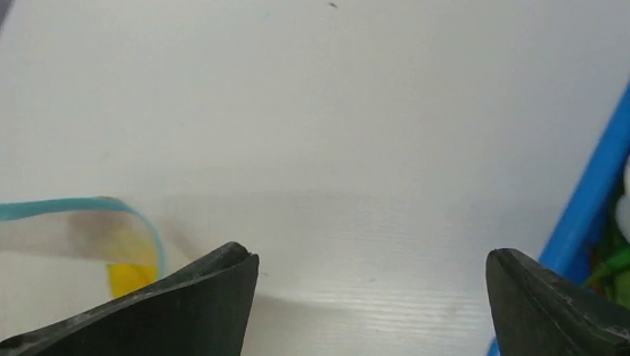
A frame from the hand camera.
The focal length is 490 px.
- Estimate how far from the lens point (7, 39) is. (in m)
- About 0.788 m
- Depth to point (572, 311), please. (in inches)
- About 3.3 in
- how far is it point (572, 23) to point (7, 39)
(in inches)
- About 30.7 in
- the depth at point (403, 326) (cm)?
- About 42.3 cm
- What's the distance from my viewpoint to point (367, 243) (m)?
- About 0.465 m
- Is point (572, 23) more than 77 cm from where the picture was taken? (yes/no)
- No
